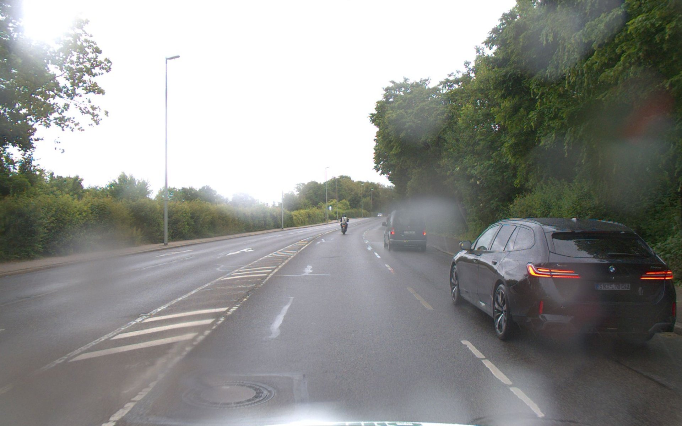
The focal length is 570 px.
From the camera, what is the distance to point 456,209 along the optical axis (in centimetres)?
4001

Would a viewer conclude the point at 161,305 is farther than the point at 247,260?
No

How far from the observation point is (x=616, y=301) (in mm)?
5511

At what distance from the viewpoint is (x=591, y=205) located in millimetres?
15514

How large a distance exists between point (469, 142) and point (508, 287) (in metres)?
25.1

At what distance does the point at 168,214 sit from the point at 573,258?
111ft

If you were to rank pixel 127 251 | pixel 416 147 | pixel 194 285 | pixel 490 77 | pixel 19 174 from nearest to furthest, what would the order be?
pixel 194 285 < pixel 490 77 < pixel 19 174 < pixel 127 251 < pixel 416 147

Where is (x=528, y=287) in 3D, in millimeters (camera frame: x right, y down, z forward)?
(1907, 782, 6009)

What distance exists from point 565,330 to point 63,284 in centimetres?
1250

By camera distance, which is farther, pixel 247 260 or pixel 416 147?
pixel 416 147

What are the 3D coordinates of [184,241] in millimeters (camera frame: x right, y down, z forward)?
(-10698, 2017, 37752)

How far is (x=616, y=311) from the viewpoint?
5499 millimetres

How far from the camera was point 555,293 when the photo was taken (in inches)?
236

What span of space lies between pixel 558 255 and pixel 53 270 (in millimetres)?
16975

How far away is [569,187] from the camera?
1782 cm

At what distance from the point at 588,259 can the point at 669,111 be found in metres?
5.86

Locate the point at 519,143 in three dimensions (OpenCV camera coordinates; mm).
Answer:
(5991, -2190, 19871)

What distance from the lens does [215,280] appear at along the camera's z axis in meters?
13.7

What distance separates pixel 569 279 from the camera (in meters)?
6.02

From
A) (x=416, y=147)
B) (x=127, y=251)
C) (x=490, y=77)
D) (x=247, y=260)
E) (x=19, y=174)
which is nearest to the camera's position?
(x=490, y=77)

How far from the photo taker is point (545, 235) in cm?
614

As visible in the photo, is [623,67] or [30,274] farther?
[30,274]

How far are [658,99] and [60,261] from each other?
1939cm
